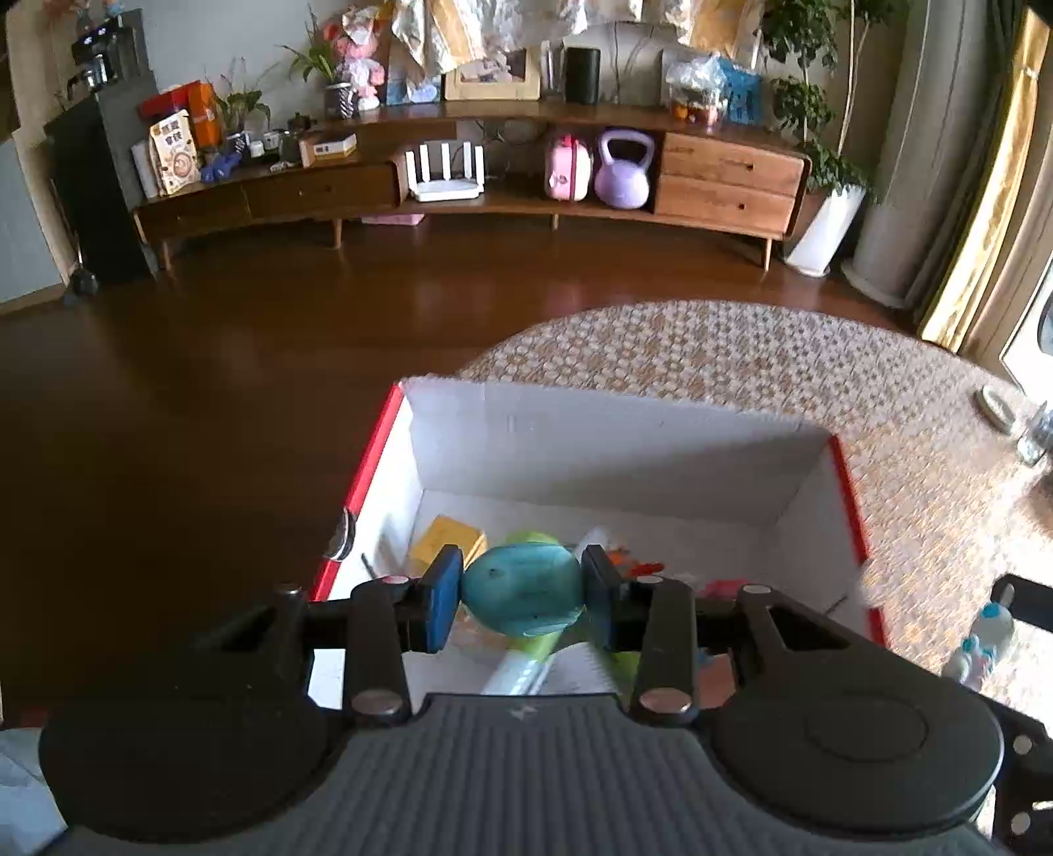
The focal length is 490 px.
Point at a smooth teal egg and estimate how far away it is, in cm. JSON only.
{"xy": [522, 588], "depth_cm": 13.6}
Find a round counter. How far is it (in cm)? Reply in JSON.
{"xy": [757, 356], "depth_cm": 48.1}
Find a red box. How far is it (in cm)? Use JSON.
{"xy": [846, 491], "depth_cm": 23.9}
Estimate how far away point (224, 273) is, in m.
1.582
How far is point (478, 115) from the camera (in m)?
1.285
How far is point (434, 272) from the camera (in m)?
1.522
